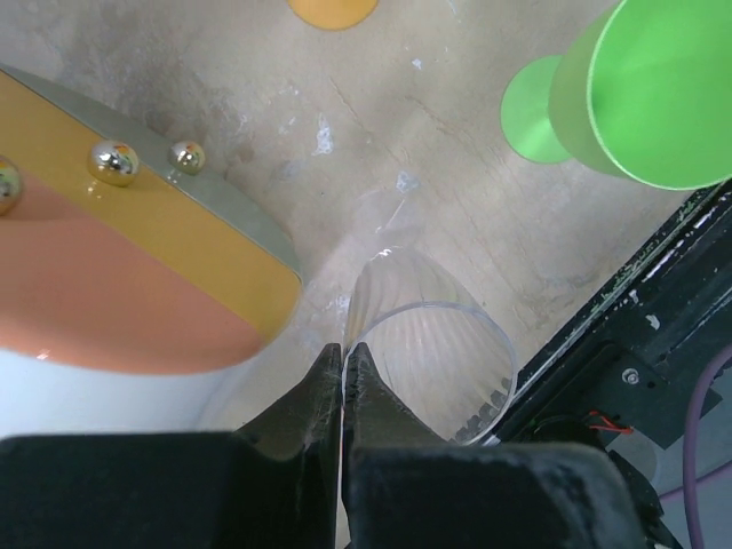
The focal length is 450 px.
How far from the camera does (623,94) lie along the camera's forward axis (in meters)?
0.25

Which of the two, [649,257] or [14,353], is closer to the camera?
[14,353]

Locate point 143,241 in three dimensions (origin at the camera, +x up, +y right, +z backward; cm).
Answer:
(1.6, -10.1, -19.5)

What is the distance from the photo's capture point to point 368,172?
1.134 feet

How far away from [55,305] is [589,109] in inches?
7.93

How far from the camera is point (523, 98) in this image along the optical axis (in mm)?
323

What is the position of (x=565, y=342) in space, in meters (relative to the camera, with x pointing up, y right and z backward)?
(-0.055, 0.166, -0.379)

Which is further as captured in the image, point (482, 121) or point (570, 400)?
point (570, 400)

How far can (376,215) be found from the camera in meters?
0.35

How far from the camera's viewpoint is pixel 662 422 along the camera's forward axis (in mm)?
386

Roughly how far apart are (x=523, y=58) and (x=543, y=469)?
34.7 cm

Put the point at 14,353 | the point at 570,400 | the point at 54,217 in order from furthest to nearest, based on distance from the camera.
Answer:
the point at 570,400 → the point at 54,217 → the point at 14,353

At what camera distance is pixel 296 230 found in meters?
0.36

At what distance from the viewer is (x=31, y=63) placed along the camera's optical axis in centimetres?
33.5

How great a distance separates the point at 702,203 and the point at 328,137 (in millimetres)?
293

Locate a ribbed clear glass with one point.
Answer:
(440, 343)

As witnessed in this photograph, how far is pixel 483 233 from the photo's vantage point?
1.166 ft

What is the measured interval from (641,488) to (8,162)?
38.1 cm
